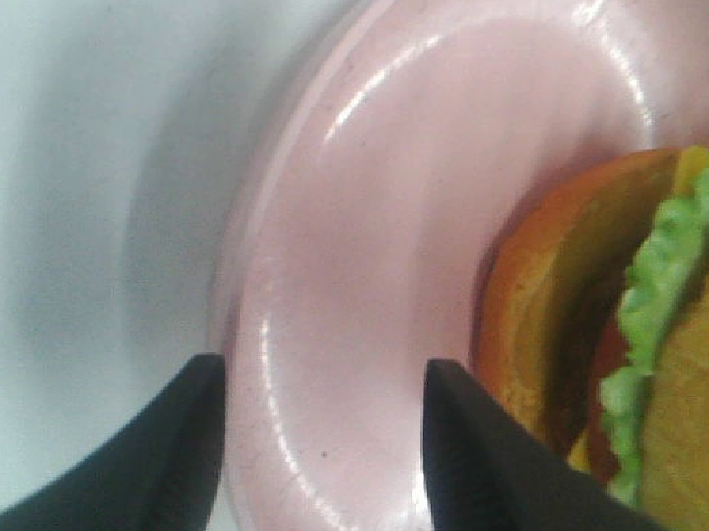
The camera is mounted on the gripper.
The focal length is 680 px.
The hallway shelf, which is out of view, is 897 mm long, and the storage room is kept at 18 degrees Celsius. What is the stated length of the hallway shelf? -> The hallway shelf is stated to be 897 mm long.
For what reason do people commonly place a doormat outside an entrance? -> People commonly place a doormat there so that visitors may wipe dirt from their shoes before entering.
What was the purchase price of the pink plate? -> The photo cannot show that.
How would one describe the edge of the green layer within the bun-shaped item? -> The edge of the green layer is wavy and ruffled.
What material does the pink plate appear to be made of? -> The pink plate appears to be made of smooth, glossy plastic.
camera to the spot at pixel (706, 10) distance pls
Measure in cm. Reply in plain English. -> The distance from the camera to the spot at pixel (706, 10) is 19.7 cm.
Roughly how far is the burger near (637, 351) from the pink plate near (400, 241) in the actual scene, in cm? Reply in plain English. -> From the burger near (637, 351) to the pink plate near (400, 241) it is 5.8 cm.
